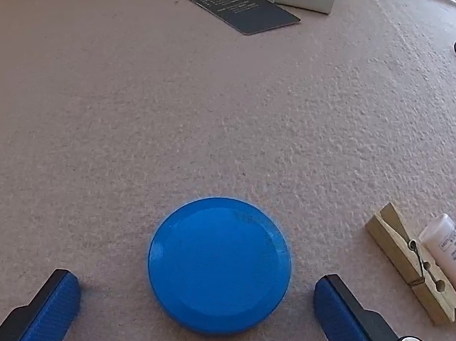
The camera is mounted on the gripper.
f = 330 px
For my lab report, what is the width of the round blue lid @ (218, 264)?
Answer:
49 mm
